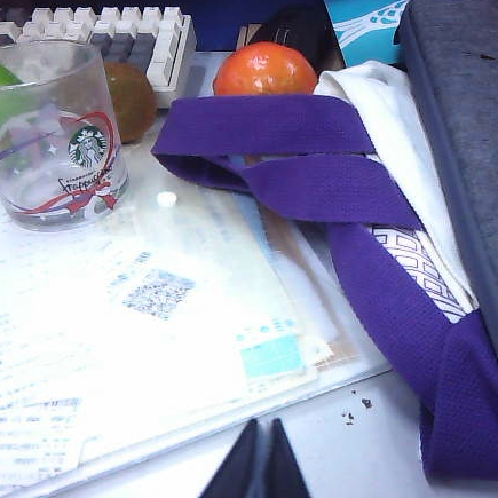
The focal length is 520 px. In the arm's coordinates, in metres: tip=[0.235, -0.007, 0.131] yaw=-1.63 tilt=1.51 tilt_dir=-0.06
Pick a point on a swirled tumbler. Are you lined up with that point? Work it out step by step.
Swirled tumbler: pixel (47, 131)
Going straight down, the gripper lands: below the image
Error right in the image ≈ -0.133 m
Error up in the image ≈ 0.191 m
Image right, in the arm's axes = (cos(yaw), sin(yaw)) = (cos(-1.63), sin(-1.63)) = (-0.059, -0.998)
Image up, in the arm's axes = (-sin(yaw), cos(yaw)) = (0.998, -0.059)
Move = error right * image right + error up * image up = -0.133 * (-0.059, -0.998) + 0.191 * (0.998, -0.059) = (0.198, 0.121) m
Goal = tip + move = (0.235, -0.007) + (0.198, 0.121) = (0.433, 0.114) m
Distance to move = sqrt(0.198^2 + 0.121^2) = 0.232 m
Lined up (within 0.02 m)? 0.232 >= 0.02, so no
